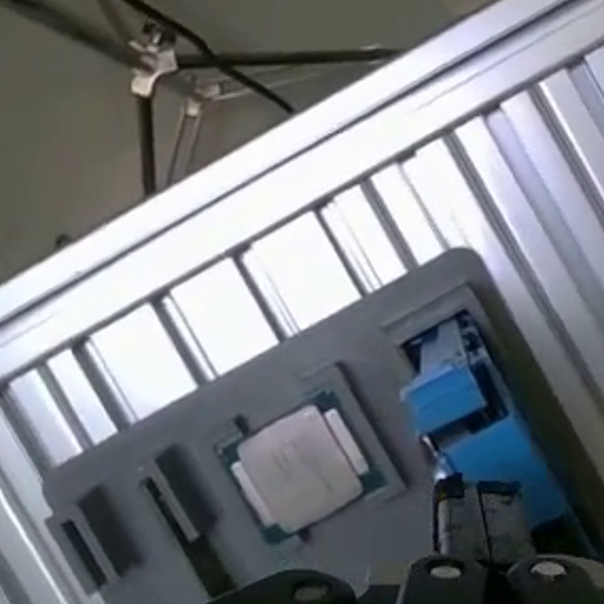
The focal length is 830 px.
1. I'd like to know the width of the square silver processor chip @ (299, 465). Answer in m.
0.048 m
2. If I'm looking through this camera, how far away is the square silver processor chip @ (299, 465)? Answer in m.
0.327 m
